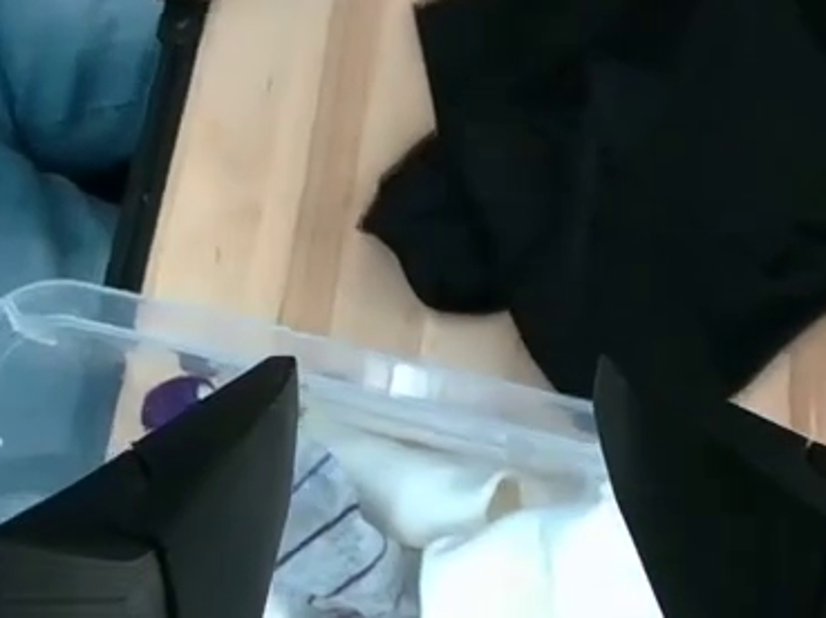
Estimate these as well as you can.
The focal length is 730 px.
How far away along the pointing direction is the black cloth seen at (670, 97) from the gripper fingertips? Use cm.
Approximately 20.6 centimetres
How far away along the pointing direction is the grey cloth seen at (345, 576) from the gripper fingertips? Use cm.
Approximately 11.4 centimetres
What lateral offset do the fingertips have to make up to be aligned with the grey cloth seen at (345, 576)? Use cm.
2.9 centimetres to the left
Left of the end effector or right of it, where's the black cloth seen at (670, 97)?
Right
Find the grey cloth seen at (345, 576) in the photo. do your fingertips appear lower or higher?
Higher
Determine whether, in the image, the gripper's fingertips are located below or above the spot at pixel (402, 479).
Above
